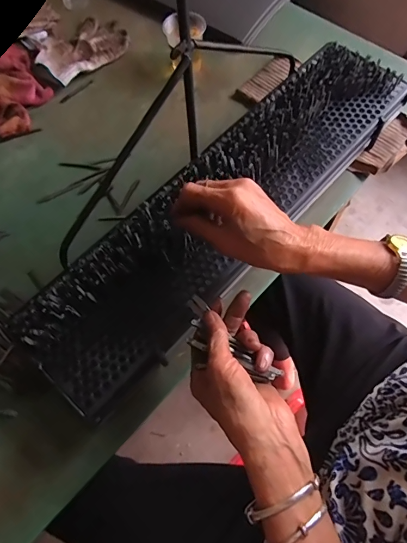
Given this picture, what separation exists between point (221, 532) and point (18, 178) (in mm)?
547

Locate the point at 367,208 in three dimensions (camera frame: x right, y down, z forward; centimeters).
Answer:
(53.2, -20.5, 124.9)

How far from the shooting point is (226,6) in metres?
0.805

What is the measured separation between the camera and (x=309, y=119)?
51.9cm

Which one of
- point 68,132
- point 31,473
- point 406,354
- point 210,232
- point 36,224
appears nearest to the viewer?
point 210,232

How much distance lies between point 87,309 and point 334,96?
0.431 m

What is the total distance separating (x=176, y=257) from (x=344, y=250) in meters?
0.180

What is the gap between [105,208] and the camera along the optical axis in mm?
551

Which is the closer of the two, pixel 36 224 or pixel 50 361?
pixel 50 361

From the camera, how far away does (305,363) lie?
0.557m

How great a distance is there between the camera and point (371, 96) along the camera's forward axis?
53.9cm

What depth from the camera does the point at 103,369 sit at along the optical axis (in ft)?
1.287

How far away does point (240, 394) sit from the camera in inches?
11.85

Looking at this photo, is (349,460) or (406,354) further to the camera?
(406,354)

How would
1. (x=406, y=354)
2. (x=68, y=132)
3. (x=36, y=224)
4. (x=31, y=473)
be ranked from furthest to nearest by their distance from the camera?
(x=68, y=132)
(x=36, y=224)
(x=406, y=354)
(x=31, y=473)

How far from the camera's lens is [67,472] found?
0.407 metres

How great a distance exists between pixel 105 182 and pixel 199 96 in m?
0.337

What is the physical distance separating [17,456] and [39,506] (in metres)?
0.056

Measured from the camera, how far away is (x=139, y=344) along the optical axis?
406mm

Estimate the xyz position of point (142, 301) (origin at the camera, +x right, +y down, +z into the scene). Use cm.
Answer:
(-6.6, 3.3, 41.7)

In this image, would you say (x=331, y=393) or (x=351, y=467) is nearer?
(x=351, y=467)

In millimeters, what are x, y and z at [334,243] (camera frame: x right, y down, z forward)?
(122, -26, 358)
